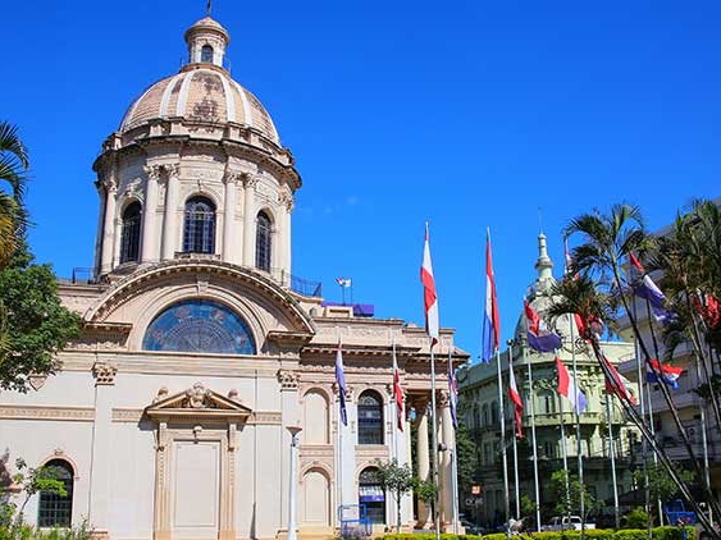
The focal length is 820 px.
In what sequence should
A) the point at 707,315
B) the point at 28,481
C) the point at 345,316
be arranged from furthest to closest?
the point at 345,316 → the point at 28,481 → the point at 707,315

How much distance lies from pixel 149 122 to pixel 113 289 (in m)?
12.7

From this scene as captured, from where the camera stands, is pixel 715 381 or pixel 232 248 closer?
pixel 715 381

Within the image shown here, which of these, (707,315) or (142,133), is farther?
(142,133)

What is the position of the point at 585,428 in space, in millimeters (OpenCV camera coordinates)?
(18831, 13218, 68486)

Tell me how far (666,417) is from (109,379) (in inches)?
1396

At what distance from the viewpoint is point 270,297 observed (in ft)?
133

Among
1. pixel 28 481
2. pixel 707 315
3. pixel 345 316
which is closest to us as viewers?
pixel 707 315

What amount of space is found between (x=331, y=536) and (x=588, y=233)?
22.0 m

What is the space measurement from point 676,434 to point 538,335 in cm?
2681

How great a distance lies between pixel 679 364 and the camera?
167 feet

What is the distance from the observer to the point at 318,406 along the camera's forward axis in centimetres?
4253

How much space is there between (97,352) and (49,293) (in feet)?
19.3

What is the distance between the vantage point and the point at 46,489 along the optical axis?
33165mm

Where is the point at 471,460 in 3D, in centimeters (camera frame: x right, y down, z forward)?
(979, 1672, 7206)

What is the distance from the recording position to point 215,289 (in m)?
40.2

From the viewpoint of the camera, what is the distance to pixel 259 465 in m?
38.8

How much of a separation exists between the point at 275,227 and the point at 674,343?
27.9m

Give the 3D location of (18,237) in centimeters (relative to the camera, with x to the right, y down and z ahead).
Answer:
(-651, -62, 1561)

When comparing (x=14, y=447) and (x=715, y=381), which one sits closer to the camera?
(x=715, y=381)

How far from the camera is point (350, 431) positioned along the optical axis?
139 ft

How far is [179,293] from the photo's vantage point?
3972cm

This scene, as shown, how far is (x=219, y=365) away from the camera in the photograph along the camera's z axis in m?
39.6
